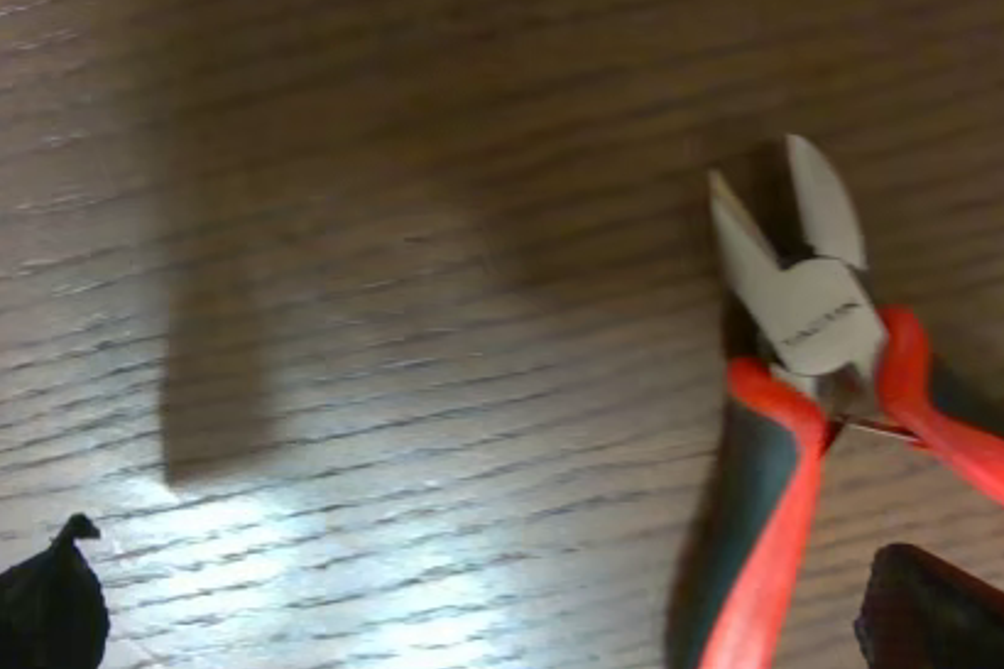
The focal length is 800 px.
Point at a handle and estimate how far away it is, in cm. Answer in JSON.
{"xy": [767, 481], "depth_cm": 11.1}
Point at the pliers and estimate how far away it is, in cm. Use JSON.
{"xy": [843, 349], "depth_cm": 10.3}
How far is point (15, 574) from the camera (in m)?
0.081
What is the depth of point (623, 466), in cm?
11.4
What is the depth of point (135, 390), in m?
0.109
